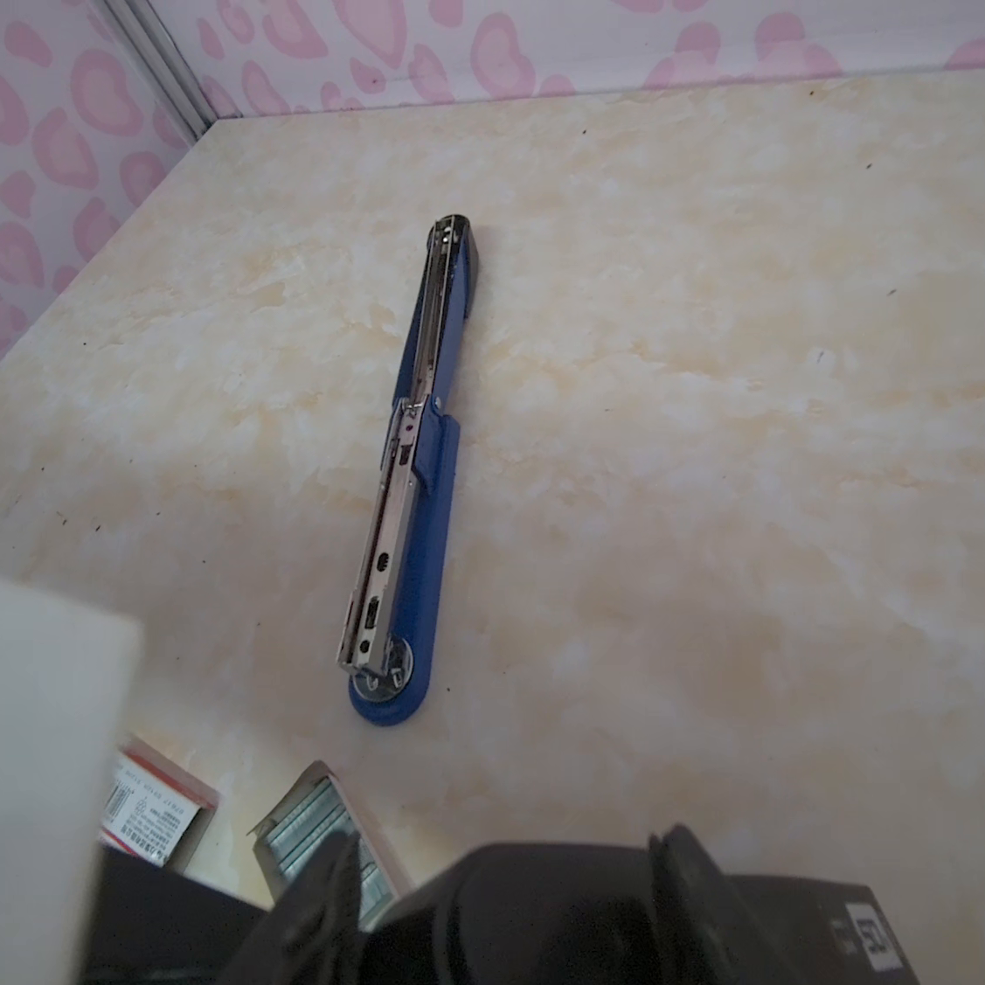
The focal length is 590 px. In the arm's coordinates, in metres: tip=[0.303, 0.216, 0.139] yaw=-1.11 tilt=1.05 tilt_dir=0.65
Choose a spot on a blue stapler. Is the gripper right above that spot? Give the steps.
Blue stapler: pixel (395, 599)
Spot straight below the gripper: (496, 861)
Gap right in the image: about -0.082 m
Gap up in the image: about 0.103 m
Image right, in the arm's axes = (cos(yaw), sin(yaw)) = (cos(-1.11), sin(-1.11)) = (0.445, -0.896)
Image up, in the arm's axes = (-sin(yaw), cos(yaw)) = (0.896, 0.445)
Move = gap right * image right + gap up * image up = -0.082 * (0.445, -0.896) + 0.103 * (0.896, 0.445) = (0.056, 0.119) m
Goal = tip + move = (0.303, 0.216) + (0.056, 0.119) = (0.359, 0.335) m
Length of the move = sqrt(0.056^2 + 0.119^2) = 0.132 m
Lined up (within 0.02 m)? 0.132 >= 0.02, so no
